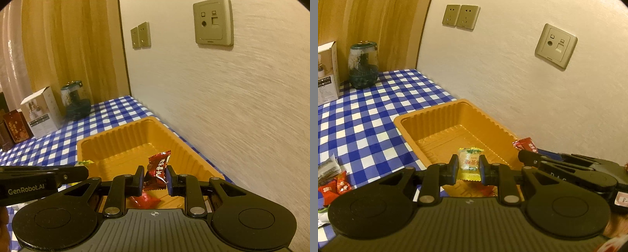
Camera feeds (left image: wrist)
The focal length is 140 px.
Measured in 3D, the distance from the red wrapper near <145, 200> to the spot at <128, 26> is 25.2 in.
The scene depth at the spot at <256, 37> is 4.8 in.
Of the spot at <238, 74> and the red wrapper near <145, 200>, the camera is closer to the spot at <238, 74>.
Of the spot at <94, 140> and the spot at <128, 26>, the camera is farther from the spot at <128, 26>.
The estimated depth of the spot at <68, 239> from the camera is 1.4 in.
In this image, the depth of the spot at <113, 246> is roughly 1.4 in.
